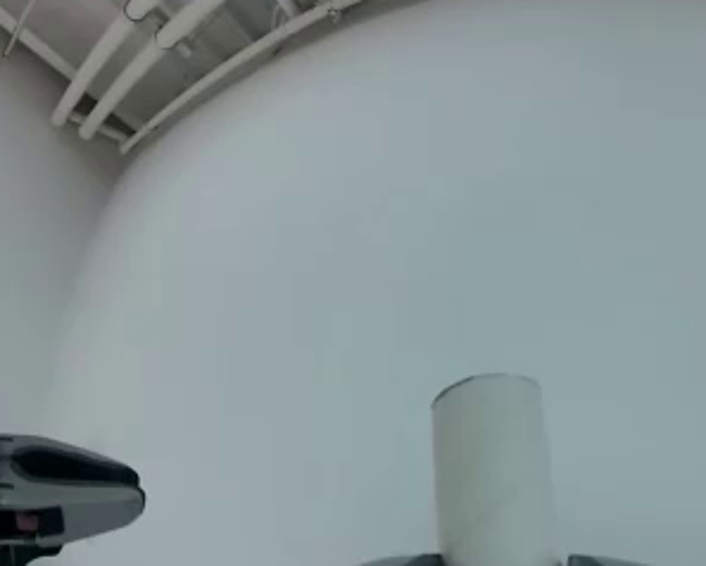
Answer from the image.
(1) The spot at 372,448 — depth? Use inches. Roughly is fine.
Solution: about 17in
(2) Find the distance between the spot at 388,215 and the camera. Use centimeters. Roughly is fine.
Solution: about 58cm
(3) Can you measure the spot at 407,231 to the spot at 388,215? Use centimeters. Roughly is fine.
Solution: about 6cm
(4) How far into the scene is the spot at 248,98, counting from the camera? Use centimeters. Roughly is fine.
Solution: about 127cm
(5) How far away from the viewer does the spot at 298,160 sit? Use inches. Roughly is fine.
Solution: about 33in
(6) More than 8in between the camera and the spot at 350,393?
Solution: yes
